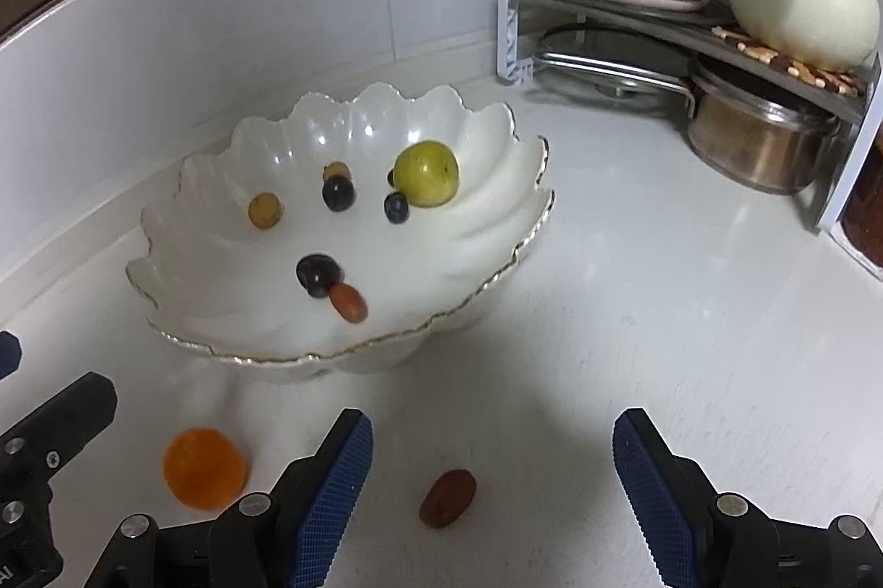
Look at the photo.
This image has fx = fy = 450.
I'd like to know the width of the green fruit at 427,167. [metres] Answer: 0.048 m
